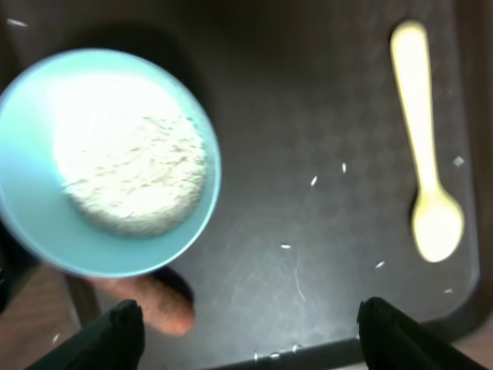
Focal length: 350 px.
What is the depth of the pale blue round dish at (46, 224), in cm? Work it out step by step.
Real size ~ 12.3 cm
Edge pixels: (102, 49), (102, 277)
Apparent size = 277 - 49 = 228 px
Depth = focal length * real size / apparent size = 350 * 12.3 / 228 = 18.9 cm
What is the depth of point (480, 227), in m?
0.241
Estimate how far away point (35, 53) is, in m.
0.212
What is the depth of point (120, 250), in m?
0.214
